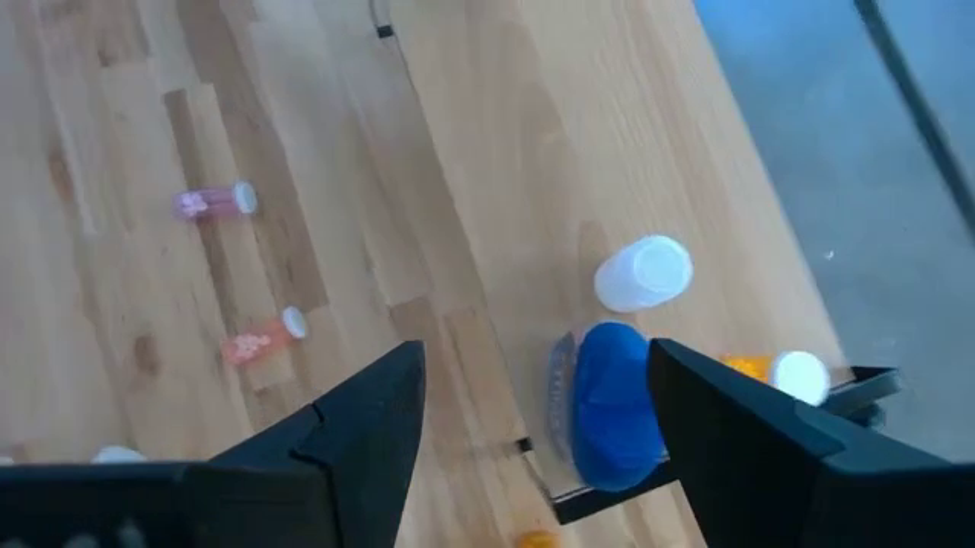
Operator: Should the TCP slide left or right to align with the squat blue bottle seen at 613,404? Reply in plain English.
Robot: In this image, the squat blue bottle seen at 613,404 sits on the gripper's right.
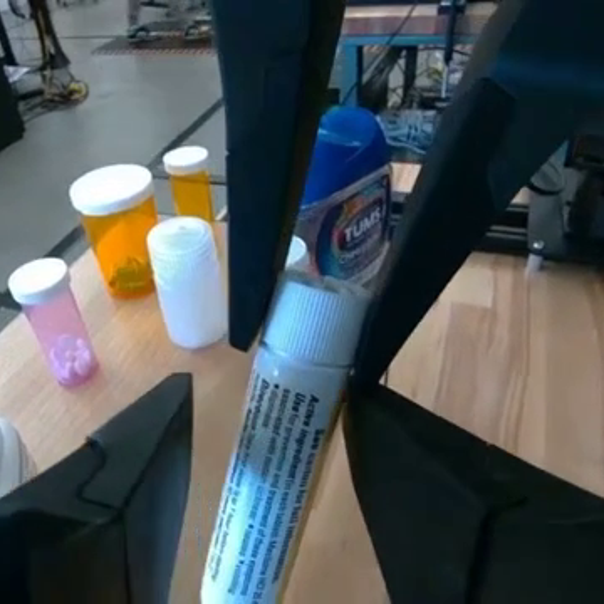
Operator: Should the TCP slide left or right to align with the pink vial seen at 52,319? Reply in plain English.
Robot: In this image, the pink vial seen at 52,319 sits on the gripper's left.
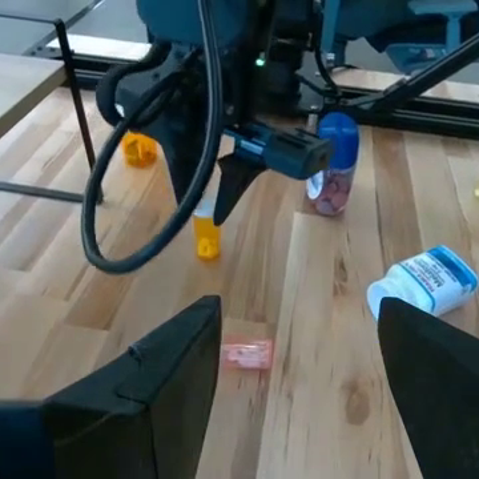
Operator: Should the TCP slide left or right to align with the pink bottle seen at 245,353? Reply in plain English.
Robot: In this image, the pink bottle seen at 245,353 sits on the gripper's left.
